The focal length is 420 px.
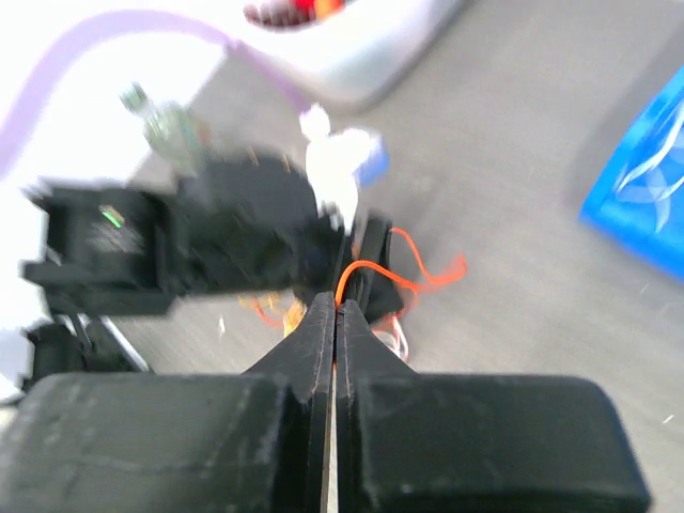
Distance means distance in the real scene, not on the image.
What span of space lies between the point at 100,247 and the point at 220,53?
21.15 inches

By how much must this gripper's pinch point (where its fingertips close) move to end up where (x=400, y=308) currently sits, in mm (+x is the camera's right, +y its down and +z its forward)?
(59, 34, 268)

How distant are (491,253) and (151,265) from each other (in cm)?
31.2

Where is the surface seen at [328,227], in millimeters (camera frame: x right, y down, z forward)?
(-11, -21, 298)

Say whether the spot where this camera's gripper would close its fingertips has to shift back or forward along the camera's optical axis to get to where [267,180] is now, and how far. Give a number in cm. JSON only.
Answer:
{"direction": "forward", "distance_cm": 9.0}

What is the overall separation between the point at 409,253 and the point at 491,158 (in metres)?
0.136

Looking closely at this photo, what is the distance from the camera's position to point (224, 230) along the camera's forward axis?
24.7 cm

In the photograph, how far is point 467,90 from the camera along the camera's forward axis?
49.1 centimetres

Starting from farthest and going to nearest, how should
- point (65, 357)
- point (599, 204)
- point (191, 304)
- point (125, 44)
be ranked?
point (125, 44), point (191, 304), point (65, 357), point (599, 204)

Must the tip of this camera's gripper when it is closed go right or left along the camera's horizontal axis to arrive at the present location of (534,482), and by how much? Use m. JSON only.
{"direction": "right", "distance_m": 0.017}

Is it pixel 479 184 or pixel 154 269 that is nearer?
pixel 154 269

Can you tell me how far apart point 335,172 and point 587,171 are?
270 mm

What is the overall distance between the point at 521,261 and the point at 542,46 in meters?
0.261

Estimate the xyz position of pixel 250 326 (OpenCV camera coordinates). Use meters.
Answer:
(-0.108, 0.082, 0.487)

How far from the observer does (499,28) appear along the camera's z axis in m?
0.503

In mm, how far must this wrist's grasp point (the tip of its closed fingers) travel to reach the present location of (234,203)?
105

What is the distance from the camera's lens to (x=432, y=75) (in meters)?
0.515

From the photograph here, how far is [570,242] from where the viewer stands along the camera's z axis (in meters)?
0.398

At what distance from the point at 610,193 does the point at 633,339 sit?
12.6 centimetres

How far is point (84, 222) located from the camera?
0.243 metres

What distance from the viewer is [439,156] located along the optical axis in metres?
0.475

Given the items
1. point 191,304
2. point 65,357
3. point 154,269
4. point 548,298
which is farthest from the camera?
point 191,304

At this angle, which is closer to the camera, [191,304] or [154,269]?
[154,269]

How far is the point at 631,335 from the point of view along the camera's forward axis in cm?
35.7

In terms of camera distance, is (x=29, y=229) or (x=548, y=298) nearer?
(x=29, y=229)

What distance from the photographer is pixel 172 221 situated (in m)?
0.276

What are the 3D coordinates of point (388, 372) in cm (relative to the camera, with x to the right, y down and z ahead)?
(0.9, 2.3, 8.2)
